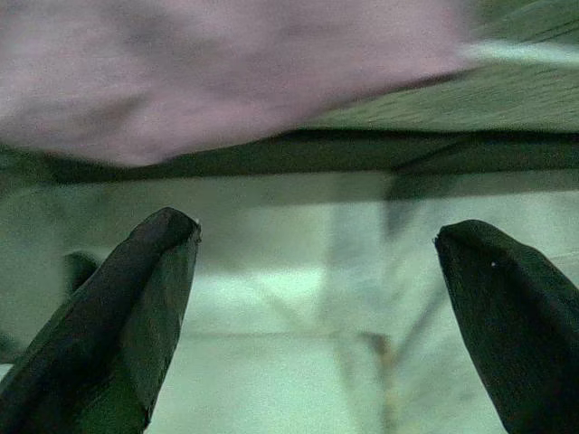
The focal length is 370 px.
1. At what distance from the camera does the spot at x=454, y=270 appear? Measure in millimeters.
About 94mm.
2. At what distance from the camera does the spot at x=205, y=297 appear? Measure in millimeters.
About 552mm.
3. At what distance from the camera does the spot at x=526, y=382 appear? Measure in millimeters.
About 66mm.
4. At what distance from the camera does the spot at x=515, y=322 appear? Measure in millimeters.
About 68mm.
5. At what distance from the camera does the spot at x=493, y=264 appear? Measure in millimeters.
About 75mm.
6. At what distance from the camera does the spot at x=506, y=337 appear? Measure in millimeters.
About 71mm.
